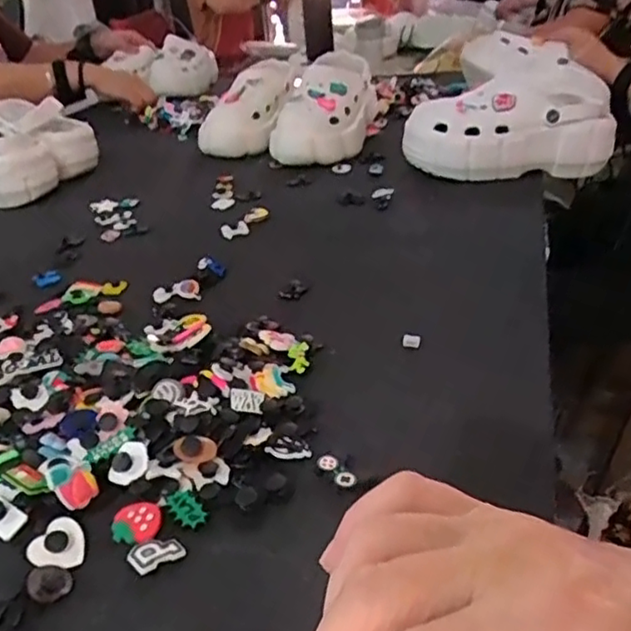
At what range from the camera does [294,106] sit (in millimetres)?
915

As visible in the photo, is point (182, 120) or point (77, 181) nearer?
point (77, 181)

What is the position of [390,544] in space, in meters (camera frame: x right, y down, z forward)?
(0.021, 0.064, 0.178)

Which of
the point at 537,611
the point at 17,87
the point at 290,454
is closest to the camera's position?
the point at 537,611

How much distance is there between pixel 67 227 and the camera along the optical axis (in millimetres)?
769

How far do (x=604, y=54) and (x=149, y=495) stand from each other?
90.1 cm

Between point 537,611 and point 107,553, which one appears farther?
point 107,553

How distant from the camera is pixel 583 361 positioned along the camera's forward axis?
127.6 centimetres

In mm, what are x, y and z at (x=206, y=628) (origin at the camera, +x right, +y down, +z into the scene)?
(-49, 141, 286)

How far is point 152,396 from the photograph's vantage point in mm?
419

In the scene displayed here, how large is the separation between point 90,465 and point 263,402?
11.2cm

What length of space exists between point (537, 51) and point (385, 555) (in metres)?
0.989

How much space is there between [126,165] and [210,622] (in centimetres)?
81.9

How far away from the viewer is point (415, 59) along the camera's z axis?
2.437 meters

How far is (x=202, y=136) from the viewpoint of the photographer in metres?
0.994

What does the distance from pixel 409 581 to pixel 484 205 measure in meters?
0.654

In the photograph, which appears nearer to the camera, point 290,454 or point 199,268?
point 290,454

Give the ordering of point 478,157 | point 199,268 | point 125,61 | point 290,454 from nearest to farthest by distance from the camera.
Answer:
point 290,454 < point 199,268 < point 478,157 < point 125,61

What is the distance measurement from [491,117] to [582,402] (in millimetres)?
806

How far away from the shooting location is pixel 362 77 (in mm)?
1034

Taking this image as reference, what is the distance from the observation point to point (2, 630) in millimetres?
291

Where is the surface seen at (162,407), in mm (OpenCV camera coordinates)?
(-99, 59, 410)

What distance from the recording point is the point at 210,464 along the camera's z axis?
36.8 centimetres
